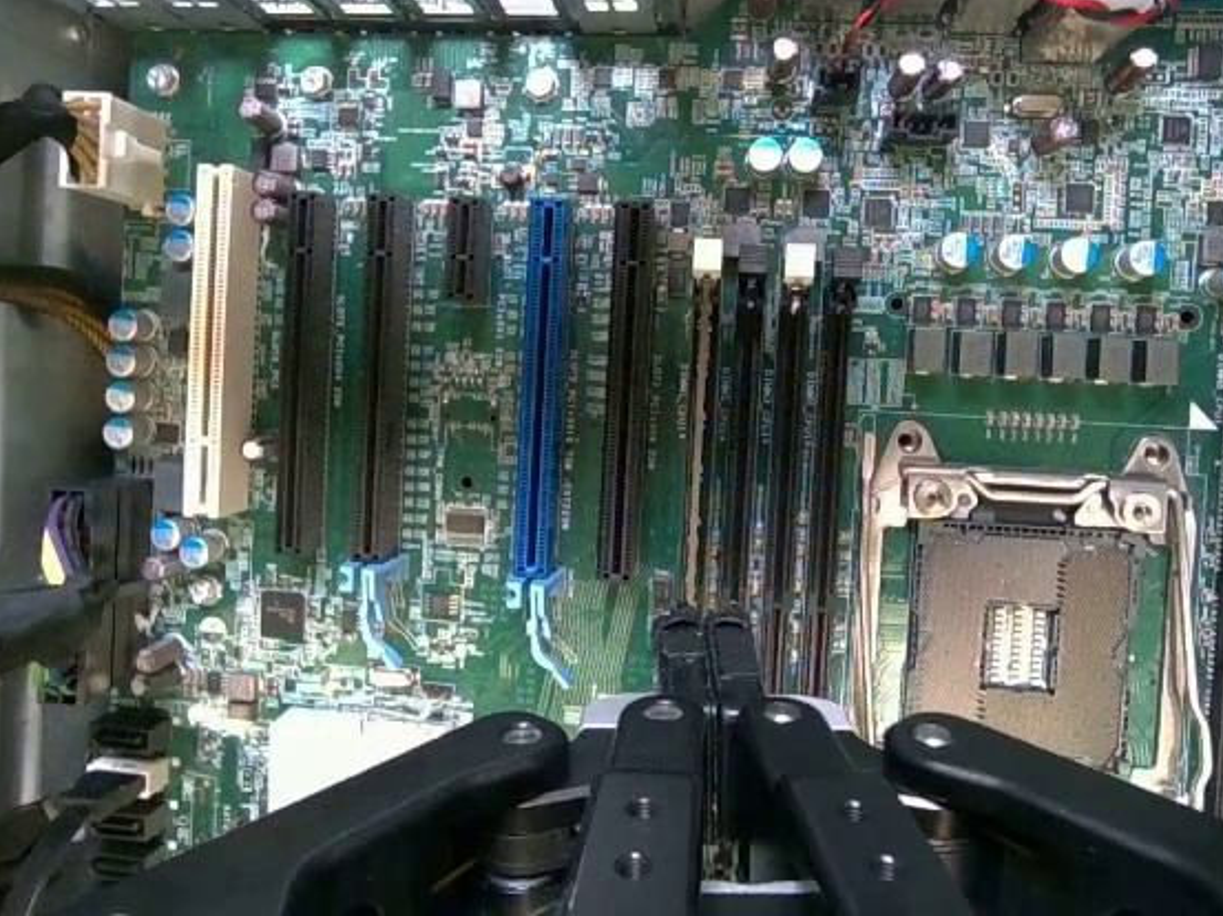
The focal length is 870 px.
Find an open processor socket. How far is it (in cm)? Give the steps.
Position in the image: (1020, 629)
Opposite edges: (856, 600), (1194, 621)
Span in pixels = sqrt((1194 - 856)^2 + (621 - 600)^2) = 339 px
True span ≈ 7.7 cm
Depth = focal length * true span / span in pixels = 870 * 7.7 / 339 = 19.8 cm
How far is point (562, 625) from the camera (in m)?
0.216
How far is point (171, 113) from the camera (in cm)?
22.4
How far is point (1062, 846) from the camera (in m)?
0.087
